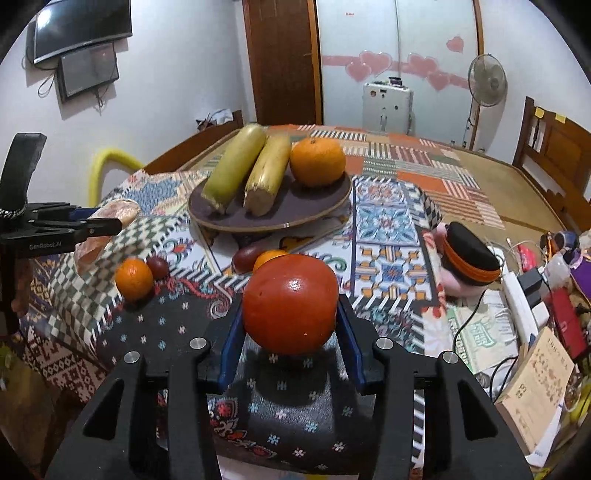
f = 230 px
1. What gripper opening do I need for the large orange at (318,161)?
~6.4 cm
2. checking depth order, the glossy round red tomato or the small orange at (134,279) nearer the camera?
the glossy round red tomato
